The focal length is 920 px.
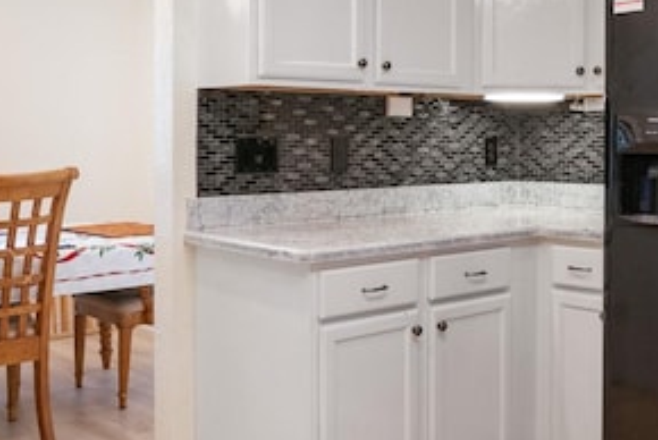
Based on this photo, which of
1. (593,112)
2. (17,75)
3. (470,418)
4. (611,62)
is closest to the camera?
(611,62)

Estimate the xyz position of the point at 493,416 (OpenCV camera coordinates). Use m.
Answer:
(0.54, 0.64, 3.02)

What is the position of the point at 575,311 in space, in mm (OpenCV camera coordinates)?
(815, 304, 3005)

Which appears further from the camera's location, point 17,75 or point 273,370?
point 17,75

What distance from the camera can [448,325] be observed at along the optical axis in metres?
2.85

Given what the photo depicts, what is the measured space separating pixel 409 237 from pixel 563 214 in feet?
3.24

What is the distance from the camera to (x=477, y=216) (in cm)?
345

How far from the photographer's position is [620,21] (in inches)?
97.7

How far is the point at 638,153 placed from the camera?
96.3 inches

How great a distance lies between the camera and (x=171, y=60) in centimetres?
294

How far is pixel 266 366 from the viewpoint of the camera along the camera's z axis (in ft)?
8.92

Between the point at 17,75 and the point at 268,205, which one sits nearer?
the point at 268,205

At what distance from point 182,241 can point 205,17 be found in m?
0.71

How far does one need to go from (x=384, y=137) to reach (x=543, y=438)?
48.7 inches

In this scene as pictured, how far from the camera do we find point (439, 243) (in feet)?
9.16

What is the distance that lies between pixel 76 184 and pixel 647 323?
4.38 meters

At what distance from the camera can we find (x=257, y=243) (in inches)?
106

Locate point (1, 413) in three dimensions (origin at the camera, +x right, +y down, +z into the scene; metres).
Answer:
(-1.41, 0.84, 4.22)

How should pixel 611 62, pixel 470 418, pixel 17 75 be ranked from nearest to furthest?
pixel 611 62
pixel 470 418
pixel 17 75

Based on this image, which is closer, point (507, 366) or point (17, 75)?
point (507, 366)

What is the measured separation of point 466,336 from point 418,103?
3.58 feet

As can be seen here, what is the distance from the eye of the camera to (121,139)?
20.5 feet

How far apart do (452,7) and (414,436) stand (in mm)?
1494
